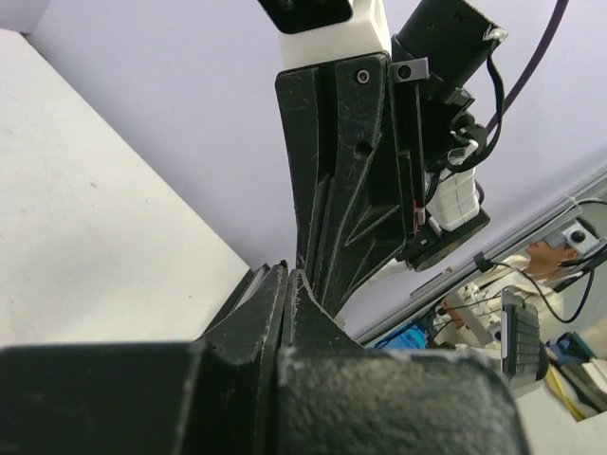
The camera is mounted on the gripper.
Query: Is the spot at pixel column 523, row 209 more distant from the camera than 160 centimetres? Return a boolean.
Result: False
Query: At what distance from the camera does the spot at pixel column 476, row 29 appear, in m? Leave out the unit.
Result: 0.215
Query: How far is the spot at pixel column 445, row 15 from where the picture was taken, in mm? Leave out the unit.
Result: 218
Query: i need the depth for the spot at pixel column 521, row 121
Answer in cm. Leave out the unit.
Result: 69.9
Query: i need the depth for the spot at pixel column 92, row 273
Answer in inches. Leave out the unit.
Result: 21.1
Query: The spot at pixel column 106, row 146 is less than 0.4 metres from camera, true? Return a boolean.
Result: False
